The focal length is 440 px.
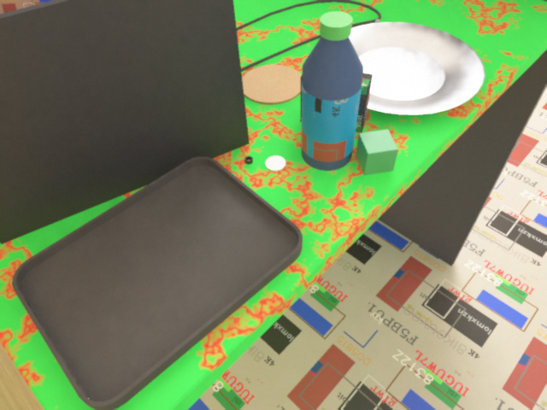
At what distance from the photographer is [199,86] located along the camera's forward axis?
45.8 centimetres

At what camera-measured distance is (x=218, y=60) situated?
1.470ft

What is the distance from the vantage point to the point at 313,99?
447 millimetres

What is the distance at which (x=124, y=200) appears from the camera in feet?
1.582

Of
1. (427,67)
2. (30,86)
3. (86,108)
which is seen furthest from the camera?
(427,67)

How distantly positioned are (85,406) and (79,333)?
65 mm

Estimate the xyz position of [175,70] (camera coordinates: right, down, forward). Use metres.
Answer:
(-0.097, -0.133, 0.432)

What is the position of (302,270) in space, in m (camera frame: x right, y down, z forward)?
(0.028, 0.065, 0.432)

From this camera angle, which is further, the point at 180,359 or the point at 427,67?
the point at 427,67

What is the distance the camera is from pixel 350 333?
121.7 cm

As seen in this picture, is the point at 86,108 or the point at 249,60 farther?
the point at 249,60

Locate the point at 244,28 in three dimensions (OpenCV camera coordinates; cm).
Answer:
(-5.0, -29.8, 73.6)

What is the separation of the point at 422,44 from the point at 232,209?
1.358ft

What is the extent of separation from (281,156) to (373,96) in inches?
6.44

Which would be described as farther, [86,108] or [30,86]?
[86,108]

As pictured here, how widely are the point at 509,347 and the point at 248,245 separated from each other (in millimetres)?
1040

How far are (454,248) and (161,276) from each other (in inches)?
42.20

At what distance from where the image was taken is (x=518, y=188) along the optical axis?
152.8 cm

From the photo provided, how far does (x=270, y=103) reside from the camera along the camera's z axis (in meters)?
0.600

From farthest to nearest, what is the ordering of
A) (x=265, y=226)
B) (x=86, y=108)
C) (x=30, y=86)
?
(x=265, y=226)
(x=86, y=108)
(x=30, y=86)

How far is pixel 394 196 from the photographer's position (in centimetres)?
50.5

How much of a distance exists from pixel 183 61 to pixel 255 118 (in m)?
0.170

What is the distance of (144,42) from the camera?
1.302ft
